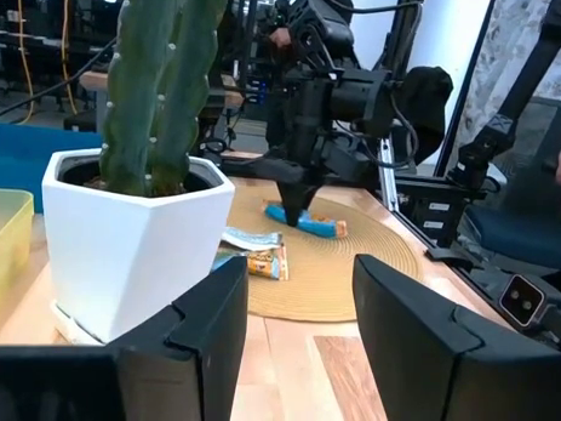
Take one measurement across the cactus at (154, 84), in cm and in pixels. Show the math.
Real size ≈ 6.7 cm
Opposite edges: (108, 76), (208, 95)
Size in pixels = √((208 - 108)² + (95 - 76)²) = 102 px
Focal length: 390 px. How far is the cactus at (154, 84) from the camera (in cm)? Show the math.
Distance from the camera = focal length × real size / size in pixels = 390 × 6.7 / 102 = 25.6 cm
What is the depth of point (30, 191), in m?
0.520
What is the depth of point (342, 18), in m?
0.539
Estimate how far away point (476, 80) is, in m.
2.932
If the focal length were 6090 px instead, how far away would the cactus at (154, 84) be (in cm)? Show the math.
Distance from the camera = focal length × real size / size in pixels = 6090 × 6.7 / 102 = 400.0 cm
